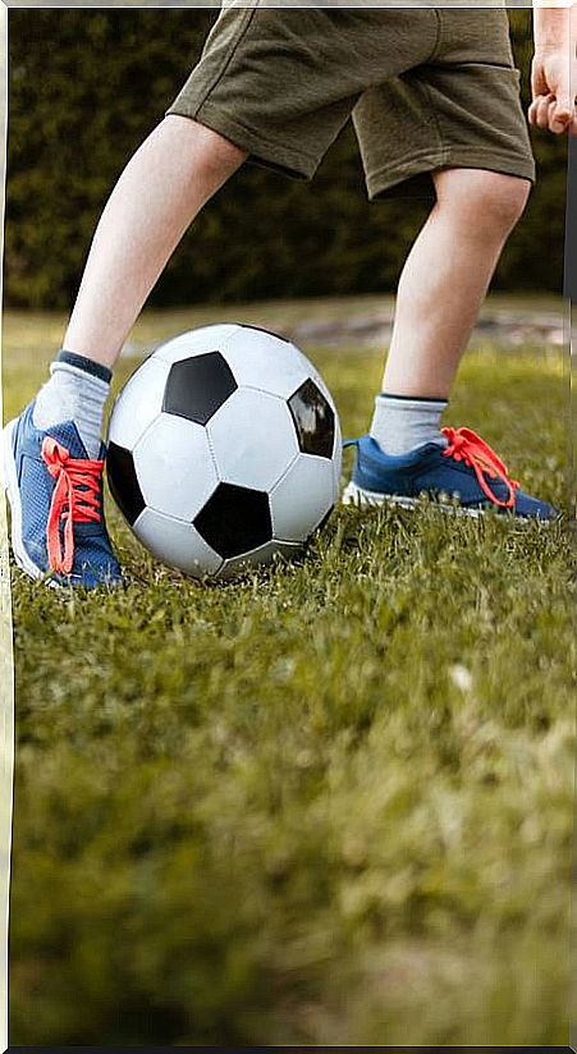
Input: Camera distance of the point at x=576, y=312?
A) 71cm
B) 17cm
C) 34cm
D) 146cm
Output: D
Input: Tell me the distance from the camera to the blue sneaker at x=440, y=477.
A) 362cm
B) 180cm
C) 726cm
D) 1459cm
Output: B
Input: Estimate depth: the khaki shorts.
A) 166cm
B) 348cm
C) 240cm
Output: A
Input: How far back from the lens is the point at x=497, y=204?
A) 88cm
B) 178cm
C) 44cm
Output: B
Input: Range to the soccer ball?
A) 260cm
B) 160cm
C) 61cm
D) 98cm
Output: B
Input: Based on this photo, what's the distance between the khaki shorts at x=367, y=82 and the point at x=145, y=479?
A) 21cm
B) 40cm
Output: B
Input: the depth at the point at x=55, y=660?
A) 212cm
B) 141cm
Output: B
